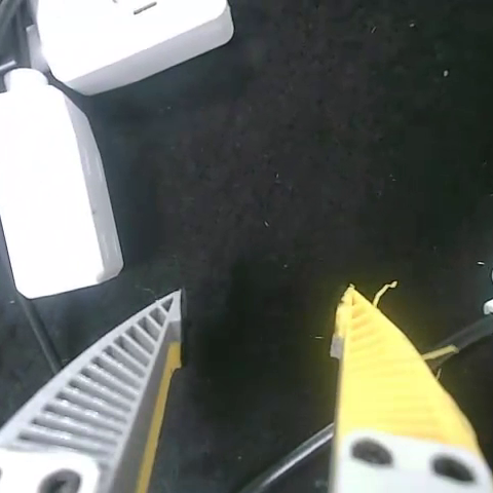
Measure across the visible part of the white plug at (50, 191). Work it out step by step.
Physical size ≈ 5.8 cm
Edge pixels: (23, 68), (73, 289)
Apparent size = √((73 - 23)² + (289 - 68)²) = 227 px
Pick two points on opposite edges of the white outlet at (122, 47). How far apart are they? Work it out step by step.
Physical size ≈ 4.6 cm
Edge pixels: (40, 47), (216, 47)
Apparent size = 216 - 40 = 176 px
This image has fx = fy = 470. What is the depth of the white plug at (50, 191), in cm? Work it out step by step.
Depth = focal length × physical size / apparent size = 470 × 5.8 / 227 = 12.0 cm
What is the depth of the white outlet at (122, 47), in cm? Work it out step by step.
Depth = focal length × physical size / apparent size = 470 × 4.6 / 176 = 12.3 cm
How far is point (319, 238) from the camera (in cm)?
14.1
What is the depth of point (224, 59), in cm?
14.0
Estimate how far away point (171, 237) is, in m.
0.14
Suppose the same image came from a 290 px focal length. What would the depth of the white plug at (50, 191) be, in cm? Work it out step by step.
Depth = focal length × physical size / apparent size = 290 × 5.8 / 227 = 7.4 cm
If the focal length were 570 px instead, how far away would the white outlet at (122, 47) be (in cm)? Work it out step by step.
Depth = focal length × physical size / apparent size = 570 × 4.6 / 176 = 14.9 cm
